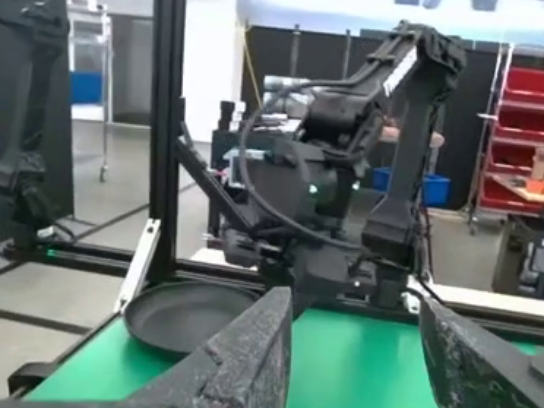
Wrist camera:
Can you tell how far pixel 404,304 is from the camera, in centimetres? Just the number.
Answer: 67.4
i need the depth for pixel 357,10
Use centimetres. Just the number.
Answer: 414.0
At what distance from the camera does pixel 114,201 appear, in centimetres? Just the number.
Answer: 375.8
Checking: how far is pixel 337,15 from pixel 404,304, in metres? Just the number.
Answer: 3.932
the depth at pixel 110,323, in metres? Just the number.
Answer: 0.591
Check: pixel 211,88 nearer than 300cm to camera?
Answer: No.
